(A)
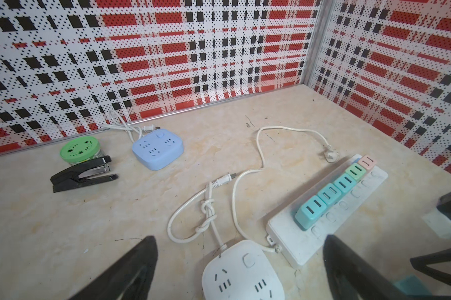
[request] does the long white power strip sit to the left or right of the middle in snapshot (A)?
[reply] Right
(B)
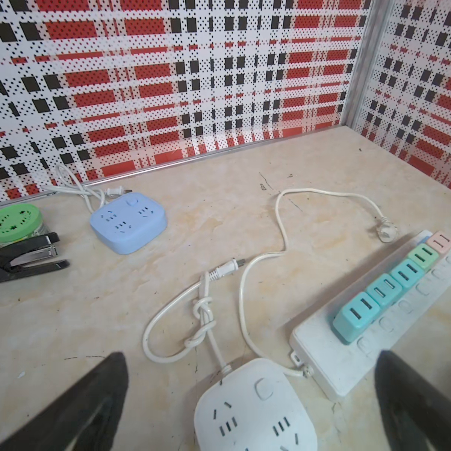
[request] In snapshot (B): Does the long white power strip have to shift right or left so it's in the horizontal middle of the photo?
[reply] Left
